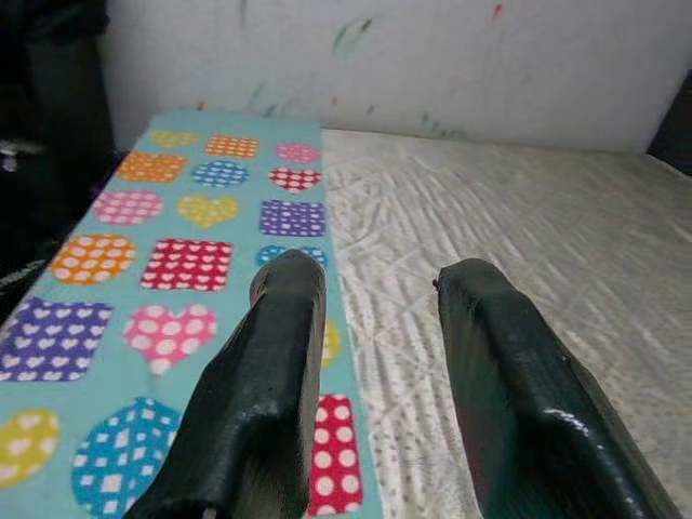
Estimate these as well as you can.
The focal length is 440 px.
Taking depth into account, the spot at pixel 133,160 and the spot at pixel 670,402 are 1.117 metres apart.
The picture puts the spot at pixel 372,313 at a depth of 0.709 metres.
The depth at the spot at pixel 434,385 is 0.604 metres.
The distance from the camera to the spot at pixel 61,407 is 0.509 metres.
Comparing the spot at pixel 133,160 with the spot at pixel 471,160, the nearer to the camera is the spot at pixel 133,160.
